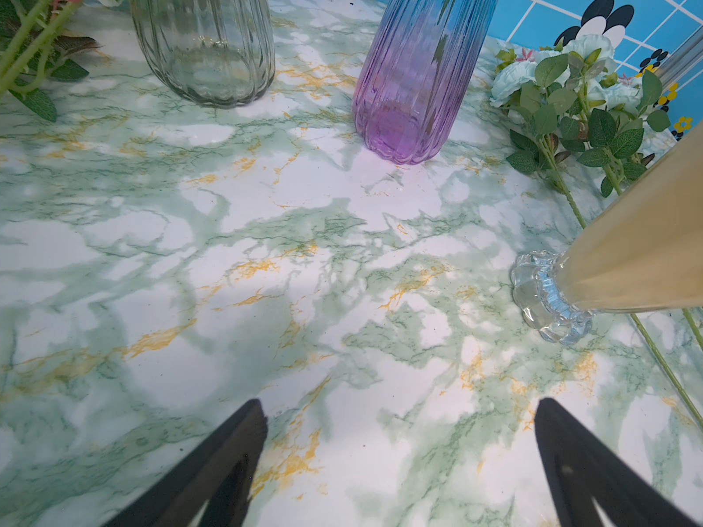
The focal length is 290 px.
**Question:** Looking through the gripper camera, what's the vertical distance between the gripper's aim line and the vase at (432,34)? A rough figure will do.
**Answer:** Up: 12 centimetres.

**Question:** what's the side-to-side gap from the fingers to the vase at (432,34)
A rough figure will do.
**Answer:** Right: 3 centimetres.

**Question:** How far forward must the end effector still travel before its fingertips draw even with the vase at (432,34)? A rough figure will do.
**Answer:** 22 centimetres.

